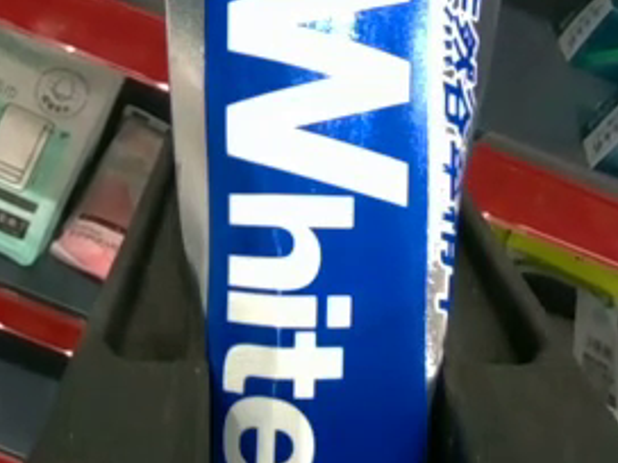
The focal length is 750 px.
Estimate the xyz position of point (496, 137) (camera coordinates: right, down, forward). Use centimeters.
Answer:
(10.1, -5.3, 42.4)

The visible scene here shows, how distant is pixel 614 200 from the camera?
0.431m

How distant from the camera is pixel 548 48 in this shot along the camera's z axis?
1.639 ft

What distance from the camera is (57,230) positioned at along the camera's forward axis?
2.455ft

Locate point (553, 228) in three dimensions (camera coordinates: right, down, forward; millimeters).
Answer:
(134, -3, 438)

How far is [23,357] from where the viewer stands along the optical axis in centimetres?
107.6

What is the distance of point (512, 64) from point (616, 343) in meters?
0.442

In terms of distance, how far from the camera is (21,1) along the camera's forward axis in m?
0.384

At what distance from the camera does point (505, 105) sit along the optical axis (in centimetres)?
44.5

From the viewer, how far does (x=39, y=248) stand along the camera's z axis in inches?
28.66

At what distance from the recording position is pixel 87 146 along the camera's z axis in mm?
733

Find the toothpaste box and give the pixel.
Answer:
[339, 98]
